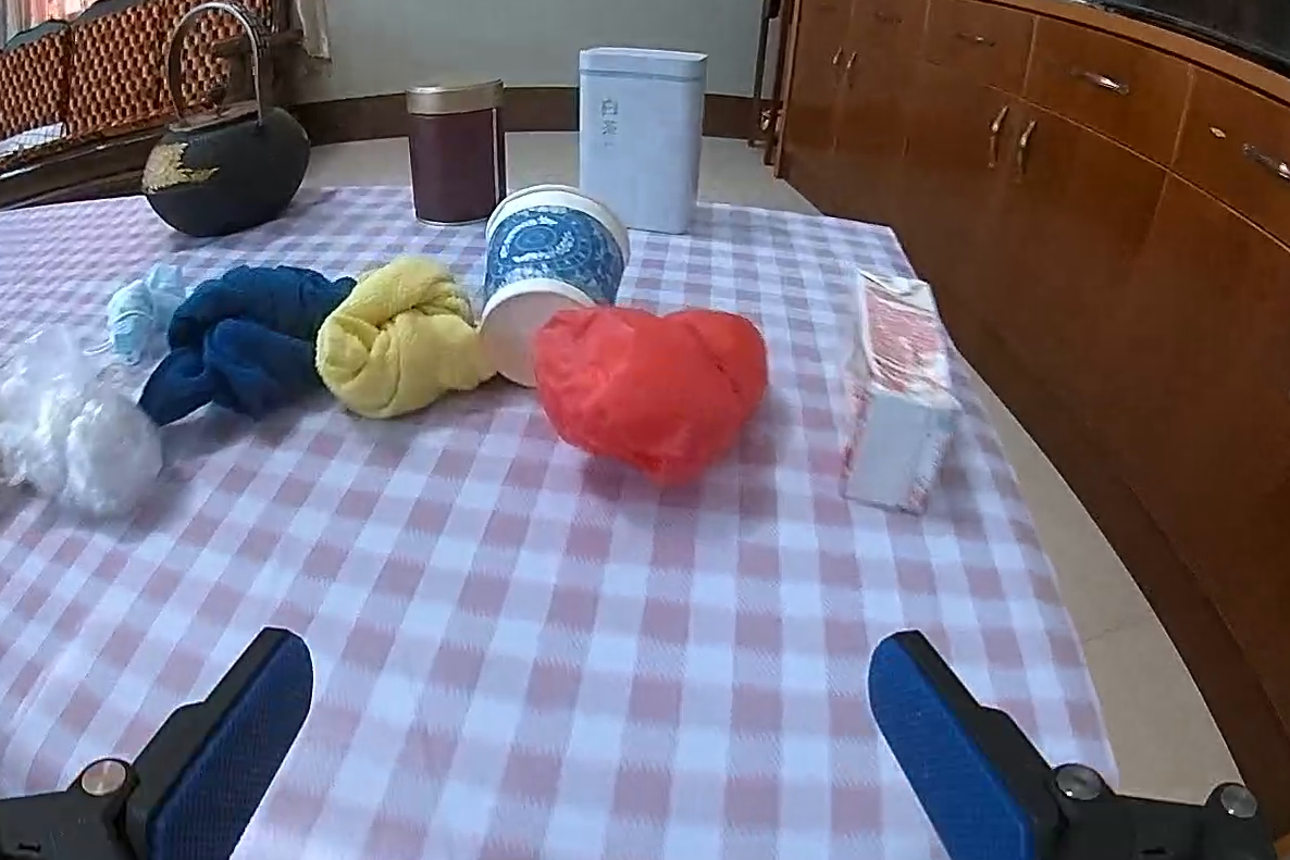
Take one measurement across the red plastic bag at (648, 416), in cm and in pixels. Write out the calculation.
Actual size ≈ 5.5 cm
Edges: (647, 472), (652, 314)
Apparent size = √((652 − 647)² + (472 − 314)²) = 158 px
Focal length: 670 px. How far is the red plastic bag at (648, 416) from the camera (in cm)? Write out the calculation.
Distance = focal length × actual size / apparent size = 670 × 5.5 / 158 = 23.3 cm
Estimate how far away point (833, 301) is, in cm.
37.4
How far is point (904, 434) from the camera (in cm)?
21.8
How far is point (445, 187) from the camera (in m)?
0.44
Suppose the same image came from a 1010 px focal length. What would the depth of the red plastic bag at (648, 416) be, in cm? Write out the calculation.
Distance = focal length × actual size / apparent size = 1010 × 5.5 / 158 = 35.2 cm
